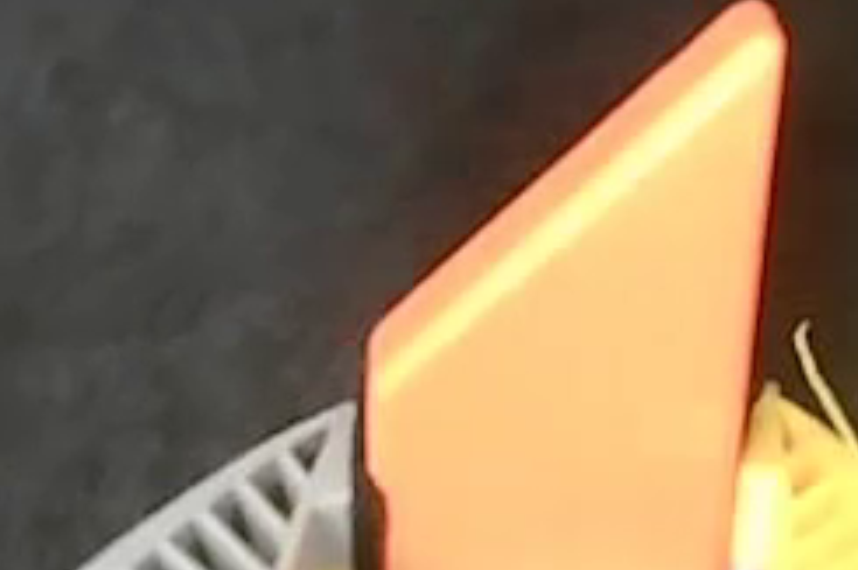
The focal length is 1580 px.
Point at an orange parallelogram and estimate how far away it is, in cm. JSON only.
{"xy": [562, 382], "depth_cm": 11.3}
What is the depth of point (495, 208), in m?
0.129
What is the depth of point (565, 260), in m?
0.108
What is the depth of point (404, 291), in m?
0.132
